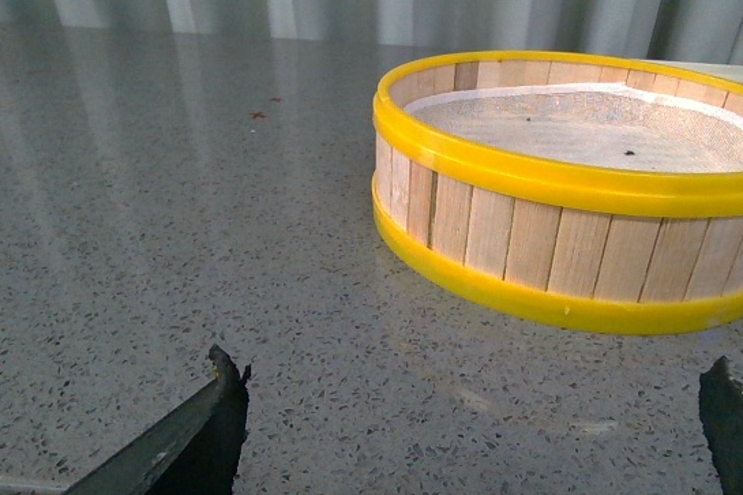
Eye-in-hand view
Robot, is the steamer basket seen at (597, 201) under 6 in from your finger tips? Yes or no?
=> yes
